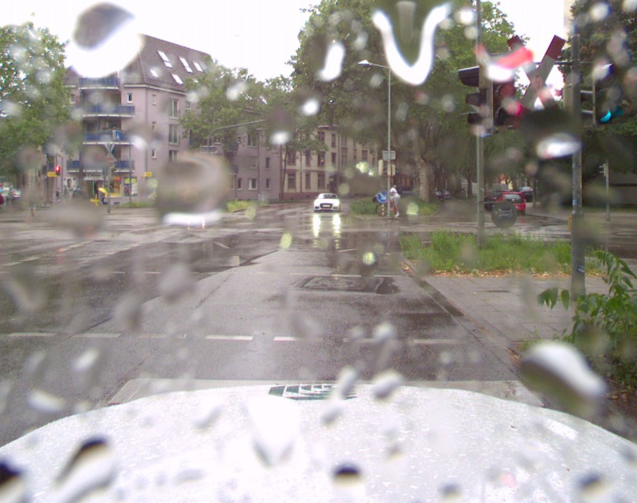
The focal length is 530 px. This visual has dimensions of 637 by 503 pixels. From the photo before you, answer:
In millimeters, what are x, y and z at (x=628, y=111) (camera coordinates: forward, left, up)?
(6626, -3906, 1748)

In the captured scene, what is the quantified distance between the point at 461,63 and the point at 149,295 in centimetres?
538

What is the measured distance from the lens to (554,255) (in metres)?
10.3

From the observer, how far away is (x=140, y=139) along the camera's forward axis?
5200 centimetres

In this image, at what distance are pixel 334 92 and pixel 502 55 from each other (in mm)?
27103

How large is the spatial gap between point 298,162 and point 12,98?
151ft

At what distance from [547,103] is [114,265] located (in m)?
32.7

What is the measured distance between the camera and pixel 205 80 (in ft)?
170

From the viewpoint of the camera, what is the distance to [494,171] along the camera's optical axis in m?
7.14

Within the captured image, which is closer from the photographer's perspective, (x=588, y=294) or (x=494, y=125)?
(x=494, y=125)

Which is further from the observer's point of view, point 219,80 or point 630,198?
point 219,80

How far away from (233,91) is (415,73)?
24264 mm

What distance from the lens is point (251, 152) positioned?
66.8 m

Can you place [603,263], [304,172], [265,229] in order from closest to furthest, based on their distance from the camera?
[603,263] → [265,229] → [304,172]

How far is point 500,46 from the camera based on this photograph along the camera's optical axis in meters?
6.80

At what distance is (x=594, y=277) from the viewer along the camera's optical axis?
8963 mm

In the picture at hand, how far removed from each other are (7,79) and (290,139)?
3420 cm

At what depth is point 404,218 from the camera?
27.7 metres

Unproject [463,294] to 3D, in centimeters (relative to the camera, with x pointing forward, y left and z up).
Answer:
(758, -200, -56)

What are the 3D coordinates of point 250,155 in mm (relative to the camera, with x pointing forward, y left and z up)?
(66474, 8799, 12260)

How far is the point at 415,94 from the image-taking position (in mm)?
34611

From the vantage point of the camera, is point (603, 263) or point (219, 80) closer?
point (603, 263)

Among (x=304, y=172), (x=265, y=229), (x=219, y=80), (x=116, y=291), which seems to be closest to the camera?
(x=265, y=229)
